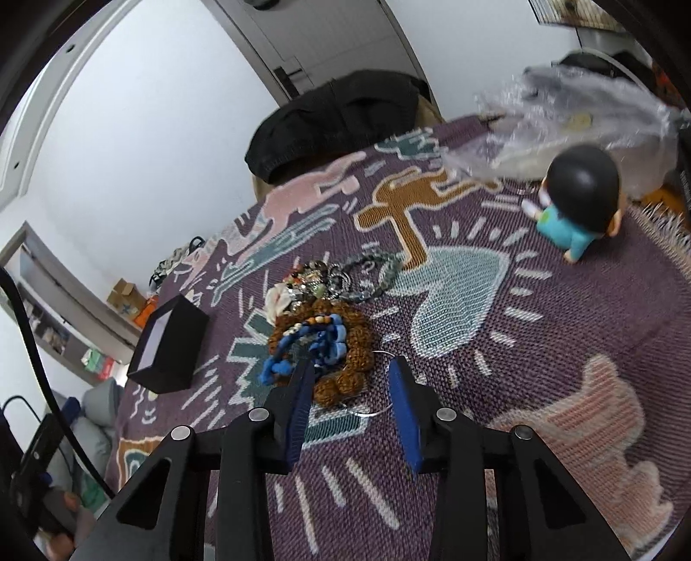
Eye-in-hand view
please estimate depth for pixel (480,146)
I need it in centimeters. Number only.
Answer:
25.0
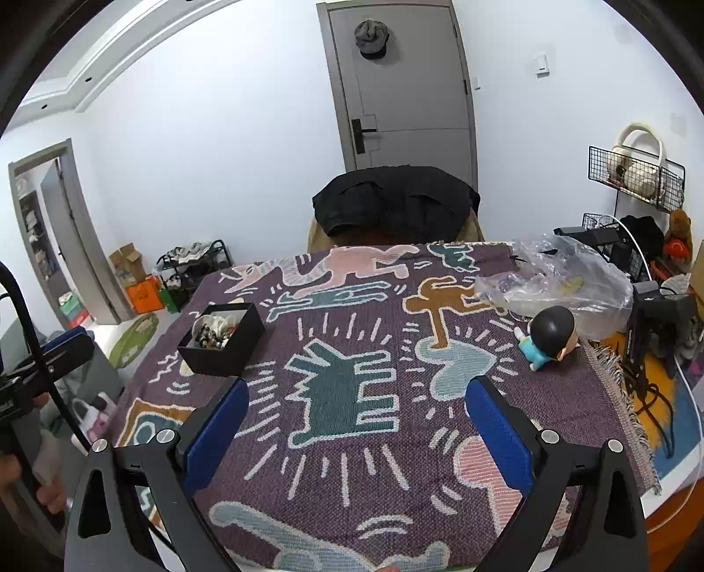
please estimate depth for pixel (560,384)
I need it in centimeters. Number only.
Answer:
26.2
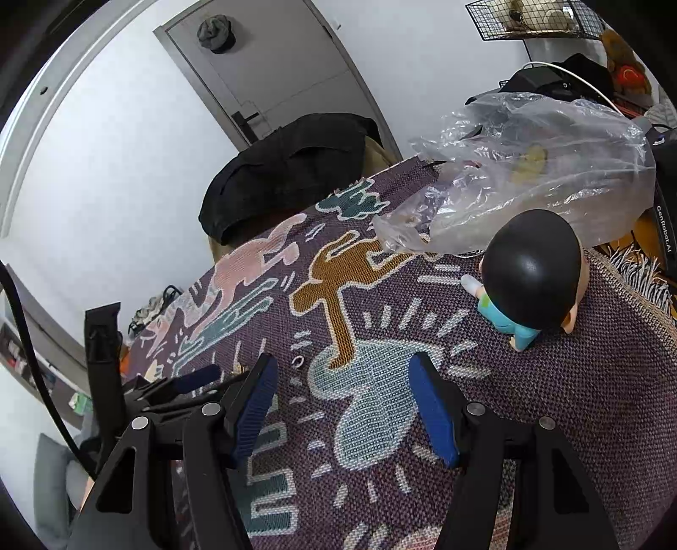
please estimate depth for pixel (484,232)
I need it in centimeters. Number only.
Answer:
16.2
